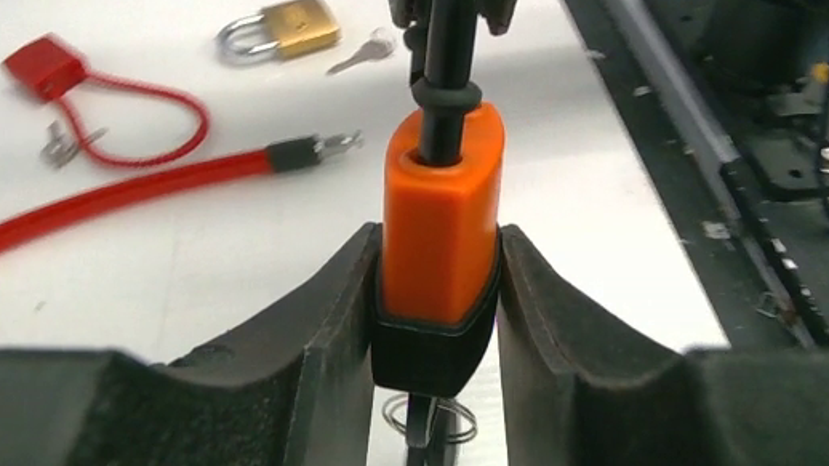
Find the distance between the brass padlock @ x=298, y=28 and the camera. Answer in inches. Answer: About 15.6 in.
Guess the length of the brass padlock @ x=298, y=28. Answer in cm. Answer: Roughly 7.4 cm at its longest.
